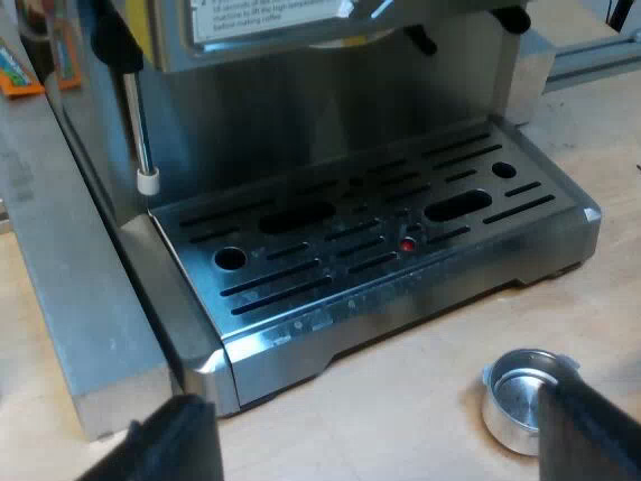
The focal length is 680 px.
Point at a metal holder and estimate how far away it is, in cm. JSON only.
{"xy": [519, 396], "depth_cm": 42.8}
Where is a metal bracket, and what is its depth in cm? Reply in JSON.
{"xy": [611, 56], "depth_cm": 71.1}
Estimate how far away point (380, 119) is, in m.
0.49
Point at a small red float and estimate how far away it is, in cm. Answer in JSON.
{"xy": [408, 242], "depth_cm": 45.7}
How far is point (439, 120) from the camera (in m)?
0.53
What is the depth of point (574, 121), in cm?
66.9
